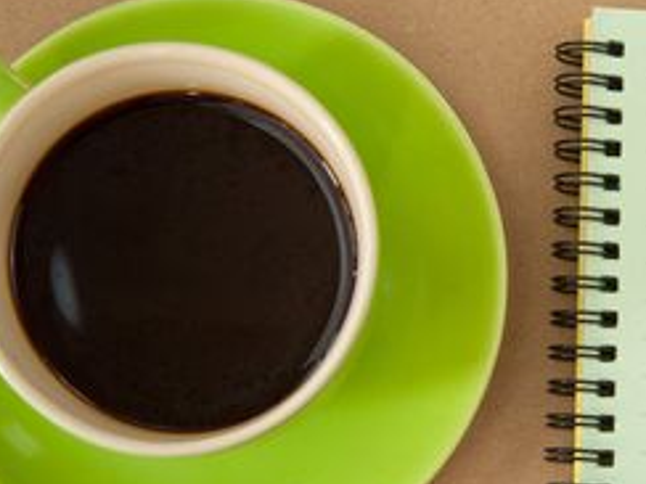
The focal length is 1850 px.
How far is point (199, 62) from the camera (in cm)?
40.7
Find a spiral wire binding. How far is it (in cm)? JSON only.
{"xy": [581, 284], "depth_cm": 46.4}
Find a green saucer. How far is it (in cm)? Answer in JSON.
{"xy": [342, 421], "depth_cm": 44.4}
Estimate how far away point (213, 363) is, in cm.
43.1
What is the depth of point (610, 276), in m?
0.47
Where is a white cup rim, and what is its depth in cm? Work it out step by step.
Location: (38, 144)
Opposite edges: (1, 371), (287, 80)
Size in pixels = √((287 − 1)² + (371 − 80)²) = 408 px
Actual size ≈ 8.9 cm
Distance from the camera = focal length × actual size ÷ size in pixels = 1850 × 8.9 ÷ 408 = 40.4 cm
